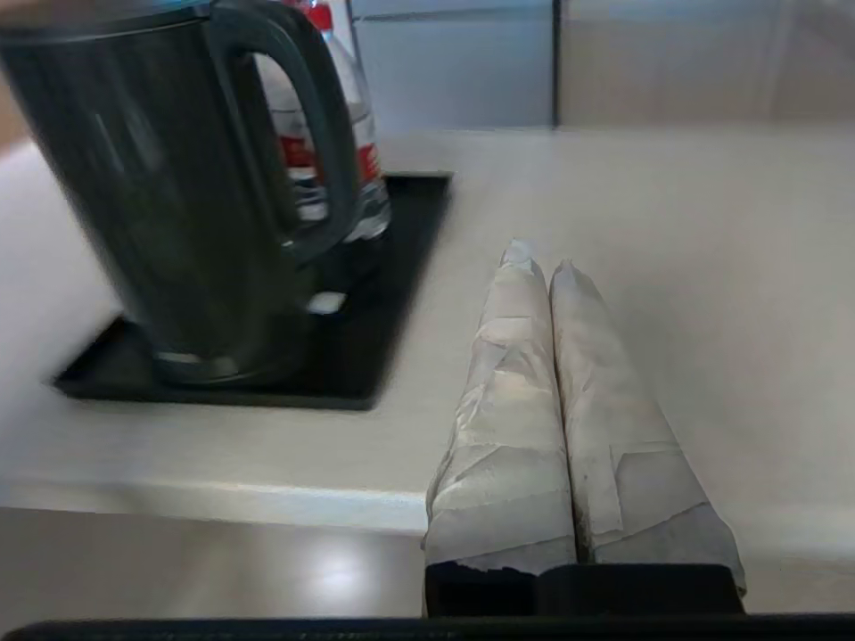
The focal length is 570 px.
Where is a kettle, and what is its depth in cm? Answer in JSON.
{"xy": [127, 69], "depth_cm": 28.3}
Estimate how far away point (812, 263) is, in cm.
50.6
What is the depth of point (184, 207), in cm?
32.8
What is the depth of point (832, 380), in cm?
39.3
